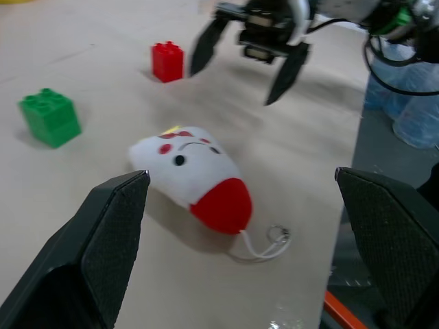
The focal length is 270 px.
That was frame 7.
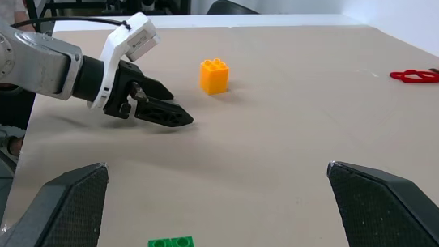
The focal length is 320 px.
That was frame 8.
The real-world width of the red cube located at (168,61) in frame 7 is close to 4.1cm.
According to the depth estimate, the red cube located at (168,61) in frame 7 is 33.3cm from the camera.
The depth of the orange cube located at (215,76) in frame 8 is 45.5cm.
